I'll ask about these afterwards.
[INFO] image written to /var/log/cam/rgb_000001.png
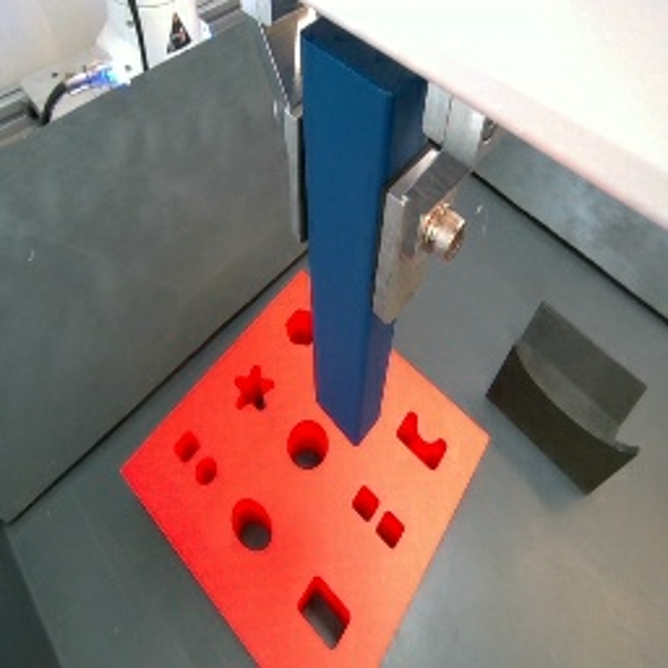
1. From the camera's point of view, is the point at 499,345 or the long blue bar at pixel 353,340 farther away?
The point at 499,345
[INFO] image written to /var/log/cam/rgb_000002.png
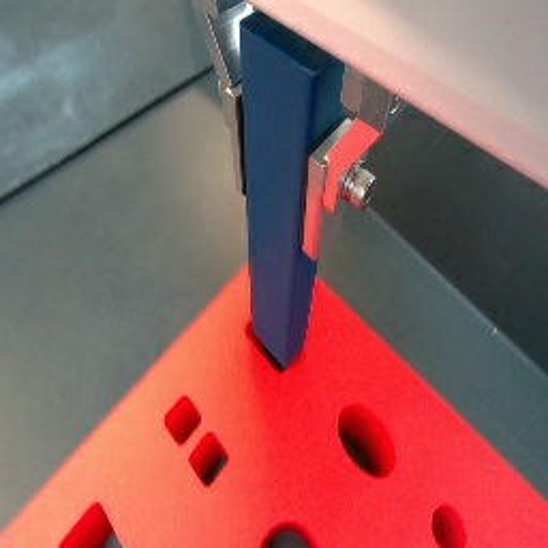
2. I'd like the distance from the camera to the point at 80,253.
About 32 cm
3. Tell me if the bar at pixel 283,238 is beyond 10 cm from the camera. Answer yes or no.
Yes
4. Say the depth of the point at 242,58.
About 11 cm
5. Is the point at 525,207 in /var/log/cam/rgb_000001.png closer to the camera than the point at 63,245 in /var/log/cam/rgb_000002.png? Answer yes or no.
No
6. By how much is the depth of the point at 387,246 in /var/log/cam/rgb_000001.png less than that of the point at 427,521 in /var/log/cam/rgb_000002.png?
5 cm
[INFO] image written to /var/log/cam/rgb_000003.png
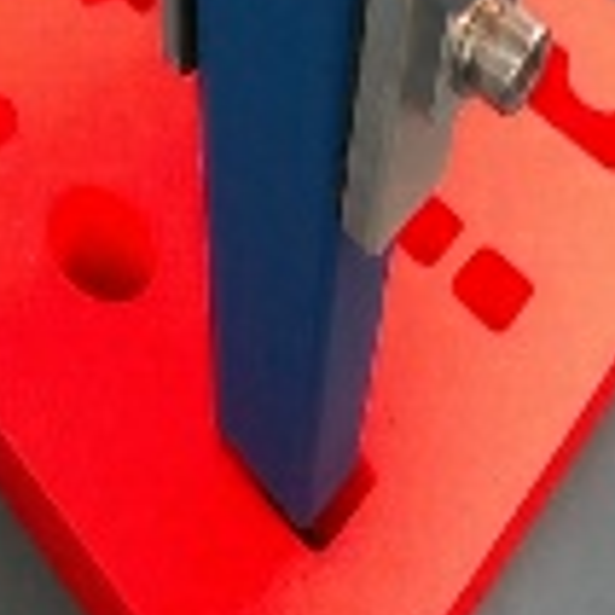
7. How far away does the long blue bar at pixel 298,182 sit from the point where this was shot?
About 15 cm
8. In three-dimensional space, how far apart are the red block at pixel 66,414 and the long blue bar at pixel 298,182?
About 11 cm
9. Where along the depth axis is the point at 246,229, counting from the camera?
About 16 cm
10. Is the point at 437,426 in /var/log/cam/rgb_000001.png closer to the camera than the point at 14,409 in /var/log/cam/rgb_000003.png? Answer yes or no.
No
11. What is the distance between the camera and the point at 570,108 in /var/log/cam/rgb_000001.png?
About 6 cm
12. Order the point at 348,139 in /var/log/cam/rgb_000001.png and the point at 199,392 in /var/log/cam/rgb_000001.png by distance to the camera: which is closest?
The point at 348,139 in /var/log/cam/rgb_000001.png
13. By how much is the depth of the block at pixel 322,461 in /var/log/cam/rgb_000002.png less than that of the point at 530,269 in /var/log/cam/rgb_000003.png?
7 cm
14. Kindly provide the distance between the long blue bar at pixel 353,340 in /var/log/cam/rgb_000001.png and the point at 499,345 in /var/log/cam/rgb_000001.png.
About 35 cm
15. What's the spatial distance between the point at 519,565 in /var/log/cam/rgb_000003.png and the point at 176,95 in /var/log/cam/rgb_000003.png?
About 15 cm
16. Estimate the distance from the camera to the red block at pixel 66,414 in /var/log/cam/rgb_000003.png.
About 23 cm
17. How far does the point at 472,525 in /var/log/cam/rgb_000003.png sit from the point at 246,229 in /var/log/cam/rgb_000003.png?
About 9 cm
